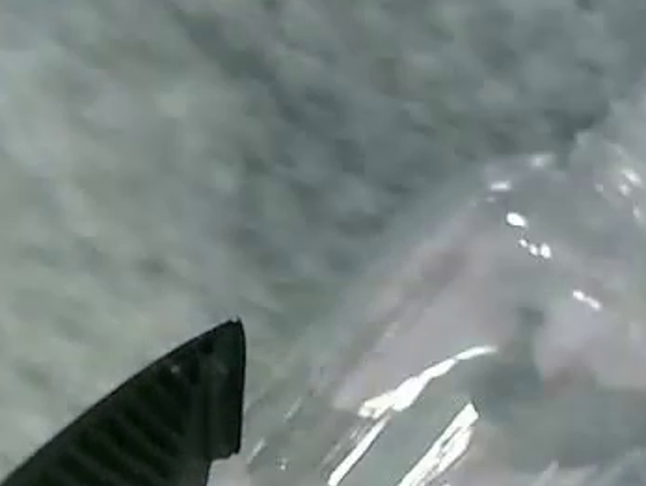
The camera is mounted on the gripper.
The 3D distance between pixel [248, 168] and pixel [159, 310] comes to 2.8 centimetres.
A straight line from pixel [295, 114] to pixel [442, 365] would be 4.5 centimetres long.
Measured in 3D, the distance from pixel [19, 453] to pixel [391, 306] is 7.0 centimetres.
